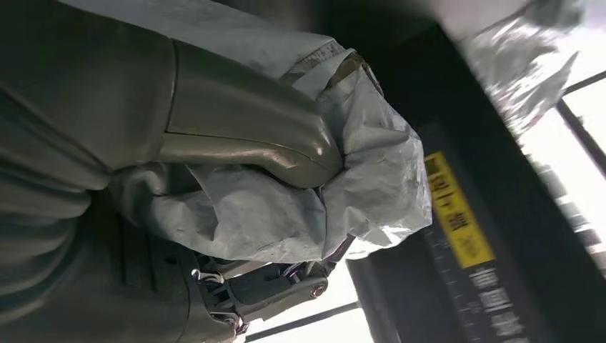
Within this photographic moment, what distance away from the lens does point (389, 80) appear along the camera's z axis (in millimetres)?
299

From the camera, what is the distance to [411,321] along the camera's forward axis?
0.785 feet
